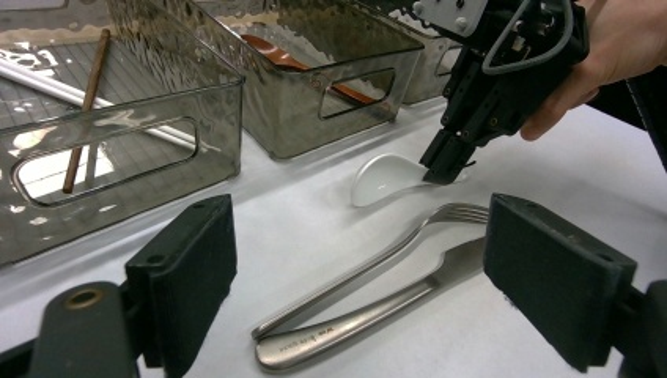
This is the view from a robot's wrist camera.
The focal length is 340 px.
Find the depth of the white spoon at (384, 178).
25.6 cm or so.

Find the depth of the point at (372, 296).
20.1 cm or so.

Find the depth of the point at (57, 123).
14.6 cm or so.

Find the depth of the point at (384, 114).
32.8 cm or so.

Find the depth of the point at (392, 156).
24.8 cm or so.

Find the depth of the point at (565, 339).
7.1 cm or so.

